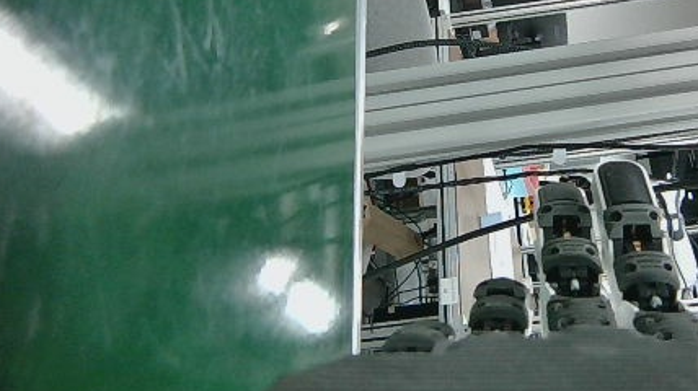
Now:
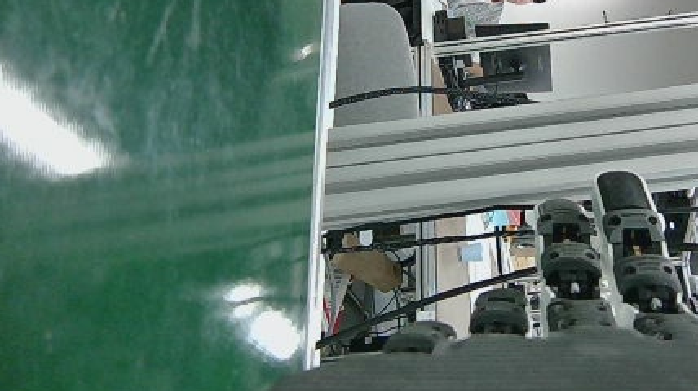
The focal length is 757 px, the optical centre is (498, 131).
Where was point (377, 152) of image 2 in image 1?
[401, 97]
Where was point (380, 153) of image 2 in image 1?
[404, 98]
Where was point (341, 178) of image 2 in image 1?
[370, 122]
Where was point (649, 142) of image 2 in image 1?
[663, 82]
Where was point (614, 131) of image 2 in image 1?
[629, 71]
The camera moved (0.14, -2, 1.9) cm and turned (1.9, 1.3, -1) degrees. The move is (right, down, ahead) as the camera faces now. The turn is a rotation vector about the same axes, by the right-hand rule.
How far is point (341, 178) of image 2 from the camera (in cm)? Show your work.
Same point in image 1: (370, 122)
Lens distortion: small
Corrected for the turn = (370, 122) rotated by (-1.9, -1.3, 1) degrees = (352, 145)
Disparity in y = 145 - 178 = -33 px
Pixels from centre = 145 - 131 = 14 px
Depth = (focal length * move down - pixels from centre * move ahead) / disparity = (757 * (-2) - 14 * 1.9) / (-33) = (-1514 - 26.6) / (-33) = -1540.6 / (-33) = 46.7 cm
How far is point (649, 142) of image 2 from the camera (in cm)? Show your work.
Same point in image 1: (663, 82)
Lens distortion: small
Corrected for the turn = (663, 82) rotated by (-1.9, -1.3, 1) degrees = (645, 110)
Disparity in y = 110 - 142 = -32 px
Pixels from centre = 110 - 131 = -21 px
Depth = (focal length * move down - pixels from centre * move ahead) / disparity = (757 * (-2) - (-21) * 1.9) / (-32) = (-1514 - (-39.9)) / (-32) = -1474.1 / (-32) = 46.1 cm
